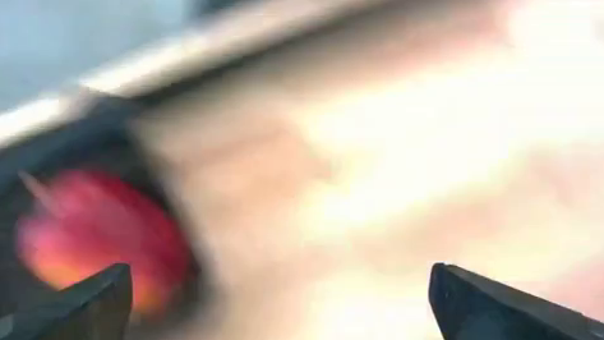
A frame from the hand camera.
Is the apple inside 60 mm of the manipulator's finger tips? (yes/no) no
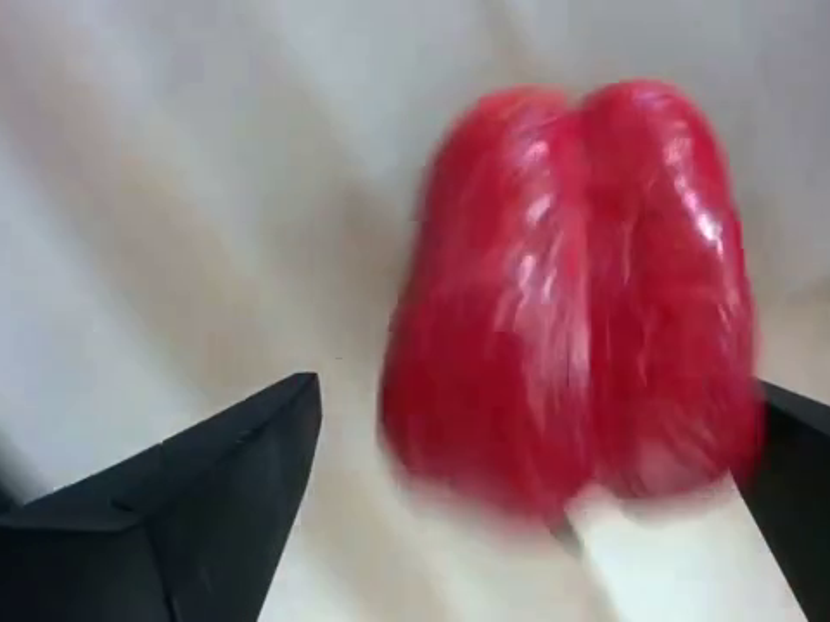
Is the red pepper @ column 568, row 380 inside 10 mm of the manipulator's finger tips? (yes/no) no
